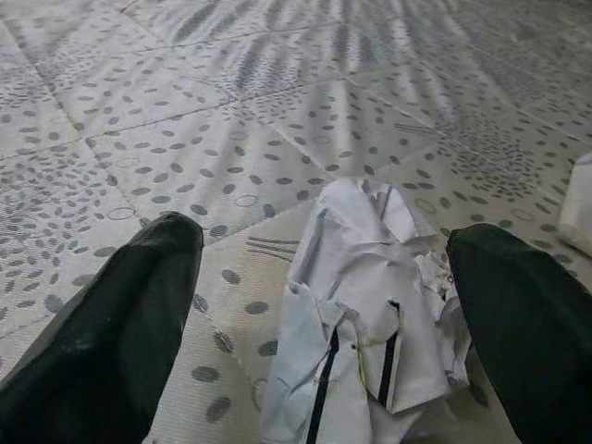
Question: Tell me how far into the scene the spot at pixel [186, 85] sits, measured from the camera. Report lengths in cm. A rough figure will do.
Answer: 25

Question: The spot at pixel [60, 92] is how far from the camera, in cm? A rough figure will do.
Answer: 23

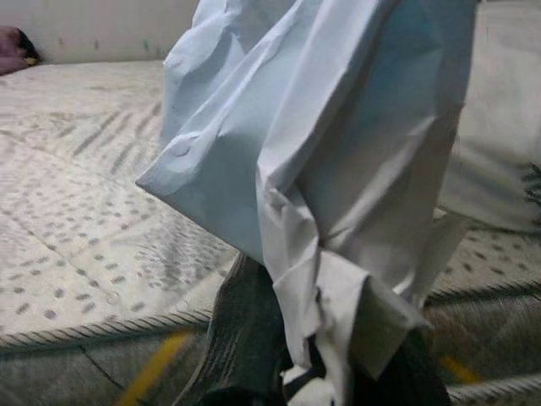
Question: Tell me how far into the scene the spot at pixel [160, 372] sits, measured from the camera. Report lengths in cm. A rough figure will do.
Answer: 21

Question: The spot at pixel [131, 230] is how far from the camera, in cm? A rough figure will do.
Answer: 29

